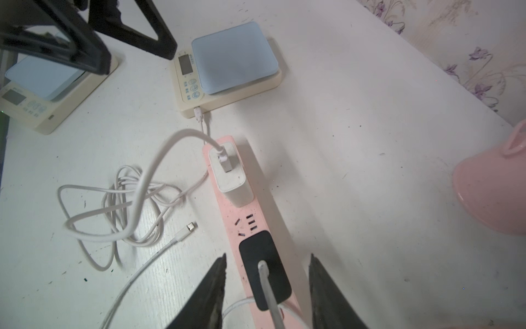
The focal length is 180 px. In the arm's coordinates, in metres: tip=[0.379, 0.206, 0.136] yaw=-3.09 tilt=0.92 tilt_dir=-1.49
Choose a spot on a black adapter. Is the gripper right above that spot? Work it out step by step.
Black adapter: pixel (250, 256)
Spot straight below the gripper: (268, 265)
Gap right in the image ≈ -0.014 m
Gap up in the image ≈ 0.006 m
Image right, in the arm's axes = (cos(yaw), sin(yaw)) = (cos(-3.09), sin(-3.09)) = (-0.999, -0.052)
Image up, in the arm's axes = (-sin(yaw), cos(yaw)) = (0.052, -0.999)
Move = gap right × image right + gap up × image up = -0.014 × (-0.999, -0.052) + 0.006 × (0.052, -0.999) = (0.014, -0.005) m
Target = tip + move = (0.379, 0.206) + (0.014, -0.005) = (0.393, 0.201) m
Distance to move = √(0.014² + (-0.005)²) = 0.015 m
Lined up (within 0.02 m)? 0.015 < 0.02, so yes
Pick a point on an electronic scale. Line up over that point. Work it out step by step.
Electronic scale: pixel (233, 57)
Spot straight below the gripper: (268, 265)
Gap right in the image ≈ -0.057 m
Gap up in the image ≈ 0.281 m
Image right, in the arm's axes = (cos(yaw), sin(yaw)) = (cos(-3.09), sin(-3.09)) = (-0.999, -0.052)
Image up, in the arm's axes = (-sin(yaw), cos(yaw)) = (0.052, -0.999)
Move = gap right × image right + gap up × image up = -0.057 × (-0.999, -0.052) + 0.281 × (0.052, -0.999) = (0.072, -0.278) m
Target = tip + move = (0.379, 0.206) + (0.072, -0.278) = (0.451, -0.072) m
Distance to move = √(0.072² + (-0.278)²) = 0.287 m
Lined up before moving (within 0.02 m)? 0.287 ≥ 0.02, so no
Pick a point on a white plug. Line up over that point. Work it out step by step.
White plug: pixel (198, 113)
Spot straight below the gripper: (268, 265)
Gap right in the image ≈ -0.107 m
Gap up in the image ≈ 0.192 m
Image right, in the arm's axes = (cos(yaw), sin(yaw)) = (cos(-3.09), sin(-3.09)) = (-0.999, -0.052)
Image up, in the arm's axes = (-sin(yaw), cos(yaw)) = (0.052, -0.999)
Move = gap right × image right + gap up × image up = -0.107 × (-0.999, -0.052) + 0.192 × (0.052, -0.999) = (0.117, -0.186) m
Target = tip + move = (0.379, 0.206) + (0.117, -0.186) = (0.496, 0.020) m
Distance to move = √(0.117² + (-0.186)²) = 0.220 m
Lined up before moving (within 0.02 m)? 0.220 ≥ 0.02, so no
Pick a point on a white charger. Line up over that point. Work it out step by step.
White charger: pixel (230, 176)
Spot straight below the gripper: (268, 265)
Gap right in the image ≈ -0.033 m
Gap up in the image ≈ 0.065 m
Image right, in the arm's axes = (cos(yaw), sin(yaw)) = (cos(-3.09), sin(-3.09)) = (-0.999, -0.052)
Image up, in the arm's axes = (-sin(yaw), cos(yaw)) = (0.052, -0.999)
Move = gap right × image right + gap up × image up = -0.033 × (-0.999, -0.052) + 0.065 × (0.052, -0.999) = (0.036, -0.063) m
Target = tip + move = (0.379, 0.206) + (0.036, -0.063) = (0.415, 0.143) m
Distance to move = √(0.036² + (-0.063)²) = 0.073 m
Lined up before moving (within 0.02 m)? 0.073 ≥ 0.02, so no
